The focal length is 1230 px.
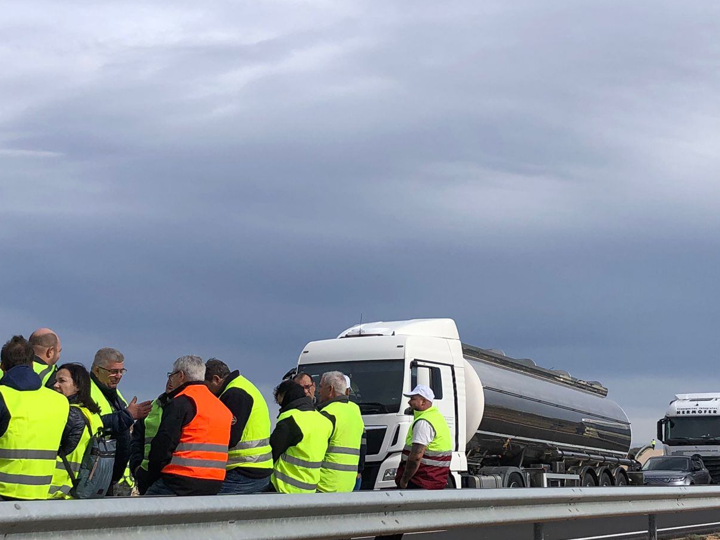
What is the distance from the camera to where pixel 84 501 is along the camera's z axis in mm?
6073

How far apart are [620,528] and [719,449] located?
1752cm

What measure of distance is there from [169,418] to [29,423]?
112 centimetres

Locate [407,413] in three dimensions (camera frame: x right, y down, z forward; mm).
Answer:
(733, 2202, 18905)

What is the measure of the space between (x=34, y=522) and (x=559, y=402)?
76.7 ft

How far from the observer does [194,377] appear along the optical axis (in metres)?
8.27

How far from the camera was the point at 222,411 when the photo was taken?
8189 mm

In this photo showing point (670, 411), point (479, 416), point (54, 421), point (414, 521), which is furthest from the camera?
point (670, 411)

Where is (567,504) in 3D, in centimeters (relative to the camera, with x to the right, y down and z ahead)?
(188, 212, 1106)

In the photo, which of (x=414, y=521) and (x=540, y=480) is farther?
(x=540, y=480)

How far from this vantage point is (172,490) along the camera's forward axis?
796cm

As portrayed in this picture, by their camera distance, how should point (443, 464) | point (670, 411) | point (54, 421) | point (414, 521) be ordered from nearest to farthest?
point (54, 421) < point (414, 521) < point (443, 464) < point (670, 411)

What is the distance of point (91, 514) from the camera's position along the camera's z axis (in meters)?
6.06

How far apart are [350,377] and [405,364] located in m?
0.91

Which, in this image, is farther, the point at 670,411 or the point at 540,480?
the point at 670,411

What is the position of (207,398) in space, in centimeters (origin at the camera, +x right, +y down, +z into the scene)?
(-100, 84, 812)

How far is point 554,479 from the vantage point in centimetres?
2741

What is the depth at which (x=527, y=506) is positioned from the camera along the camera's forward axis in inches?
408

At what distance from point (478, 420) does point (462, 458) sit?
1644 millimetres

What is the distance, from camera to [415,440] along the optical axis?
11.4m

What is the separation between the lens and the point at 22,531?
5.79 meters

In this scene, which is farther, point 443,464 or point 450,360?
point 450,360

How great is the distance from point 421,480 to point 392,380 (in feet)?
27.0
